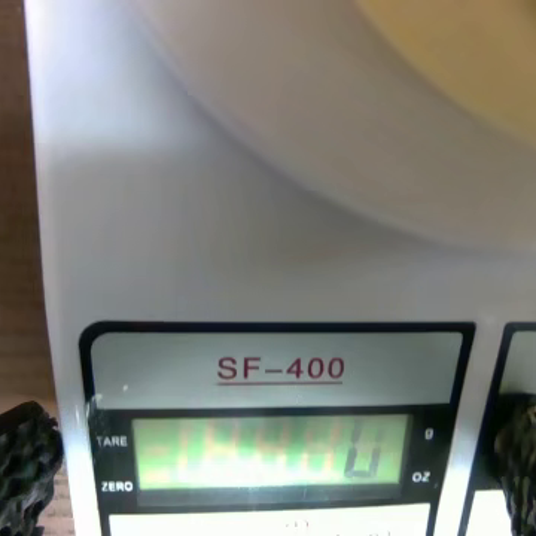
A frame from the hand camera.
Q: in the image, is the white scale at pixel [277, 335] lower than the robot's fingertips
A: no
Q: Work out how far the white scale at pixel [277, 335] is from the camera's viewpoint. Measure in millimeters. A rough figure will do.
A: ~83mm
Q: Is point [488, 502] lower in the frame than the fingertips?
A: yes
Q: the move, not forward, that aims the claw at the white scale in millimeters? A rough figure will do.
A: 1mm left, then 25mm up
